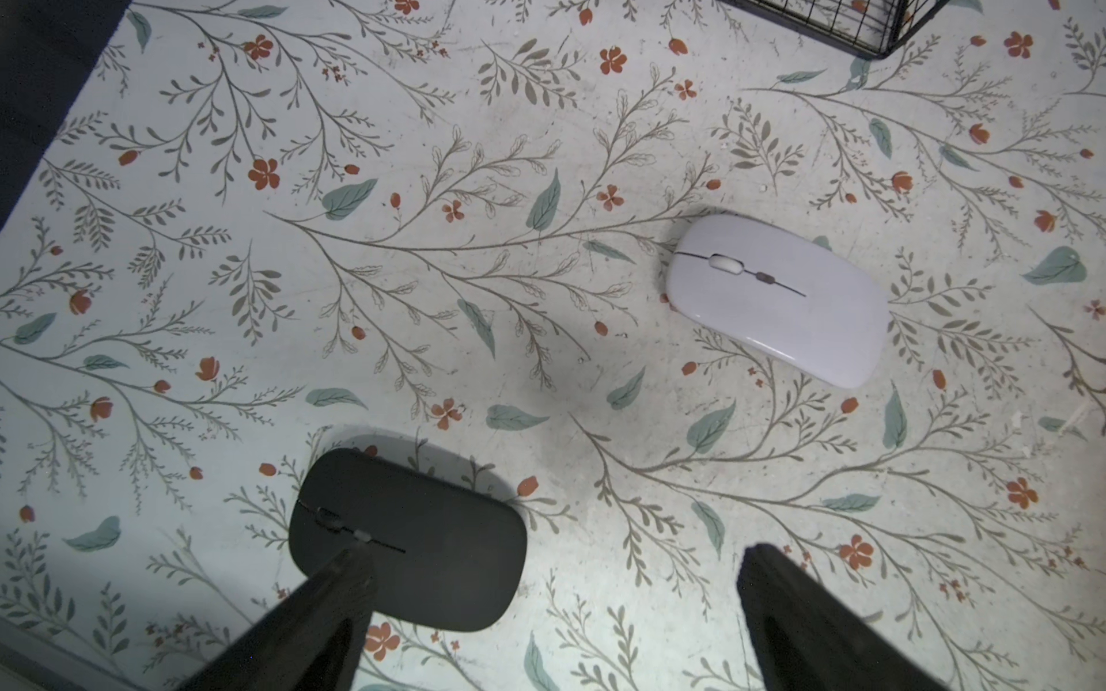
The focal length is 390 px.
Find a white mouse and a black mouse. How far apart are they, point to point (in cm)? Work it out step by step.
White mouse: at (754, 281), depth: about 18.2 cm
Black mouse: at (443, 536), depth: about 17.4 cm
Difference in the image plane: about 18.0 cm
Depth difference = 18.2 - 17.4 = 0.8 cm
Straight-line distance = sqrt(difference in the image plane^2 + depth difference^2) = sqrt(18.0^2 + 0.8^2) = 18.0 cm
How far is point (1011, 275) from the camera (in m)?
0.206
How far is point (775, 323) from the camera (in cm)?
18.1
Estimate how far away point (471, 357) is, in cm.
20.4
